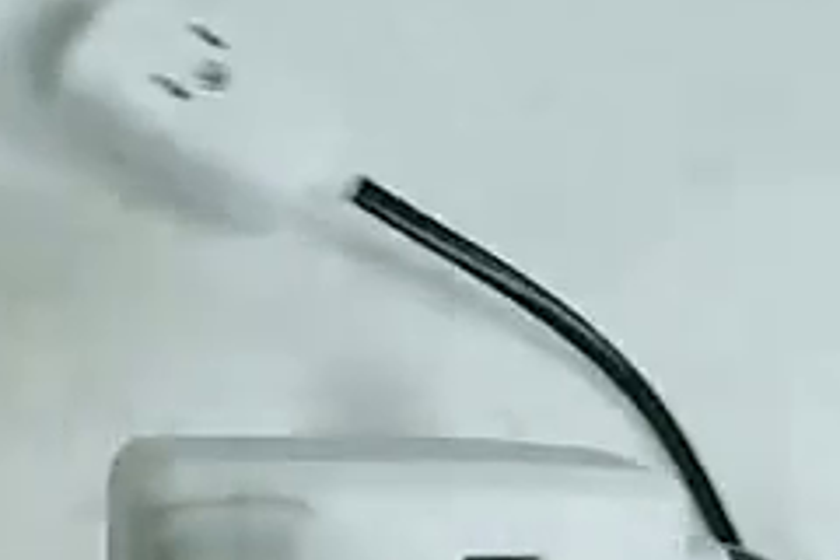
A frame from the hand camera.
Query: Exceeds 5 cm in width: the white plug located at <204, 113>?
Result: No
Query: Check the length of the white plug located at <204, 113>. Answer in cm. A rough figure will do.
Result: 5 cm
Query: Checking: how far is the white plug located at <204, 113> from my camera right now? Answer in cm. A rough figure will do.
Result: 30 cm
